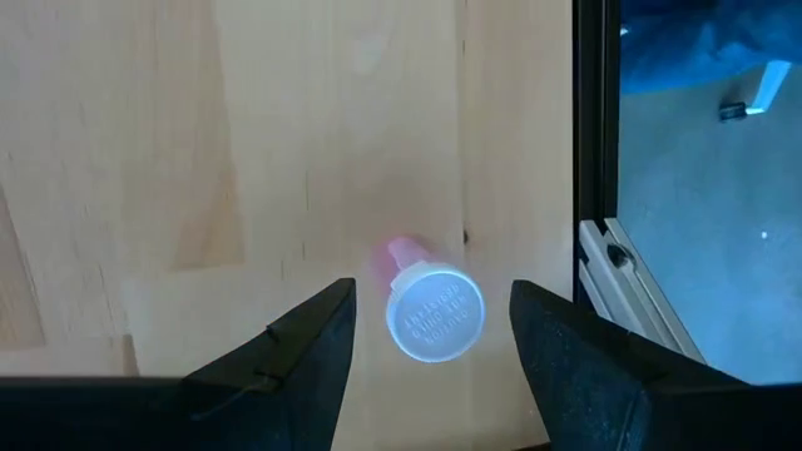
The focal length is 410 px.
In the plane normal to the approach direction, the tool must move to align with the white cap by 0.0 in to the left and 0.2 in down.
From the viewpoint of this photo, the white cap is 4.6 in away.
